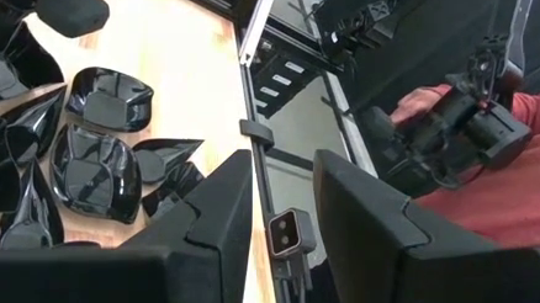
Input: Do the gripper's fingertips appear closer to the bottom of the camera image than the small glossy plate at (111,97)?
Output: yes
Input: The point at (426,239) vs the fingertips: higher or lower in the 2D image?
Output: lower
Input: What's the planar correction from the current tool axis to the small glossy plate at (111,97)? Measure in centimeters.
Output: 16.0 centimetres left, then 8.8 centimetres down
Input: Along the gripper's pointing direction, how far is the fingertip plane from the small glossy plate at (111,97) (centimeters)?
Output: ~30.8 centimetres
